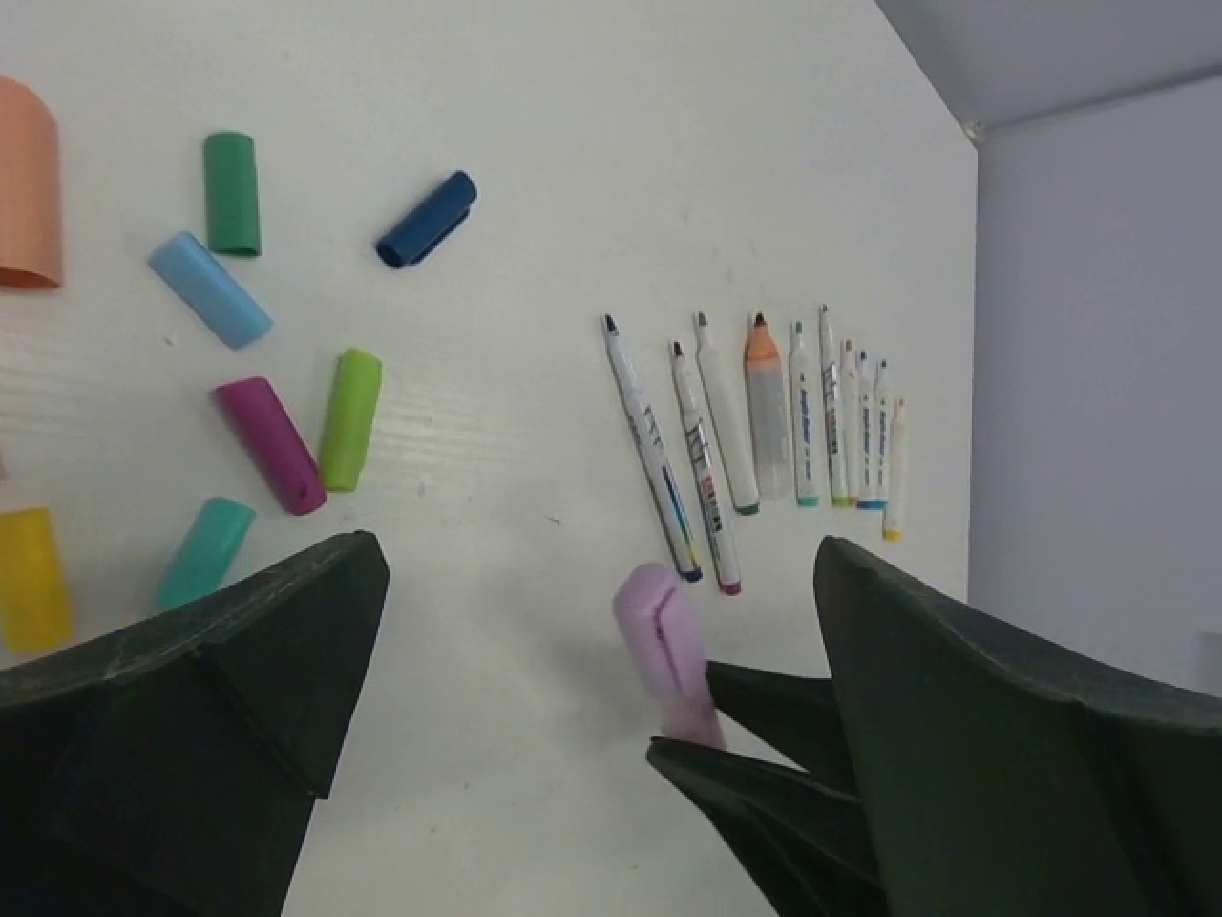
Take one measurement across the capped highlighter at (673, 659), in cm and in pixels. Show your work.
Physical size ≈ 2.4 cm
Edges: (638, 675), (703, 647)
Size in the image = √((703 - 638)² + (675 - 647)²) = 71 px
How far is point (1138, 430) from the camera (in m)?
0.703
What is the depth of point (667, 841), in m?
0.356
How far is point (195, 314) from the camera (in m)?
0.194
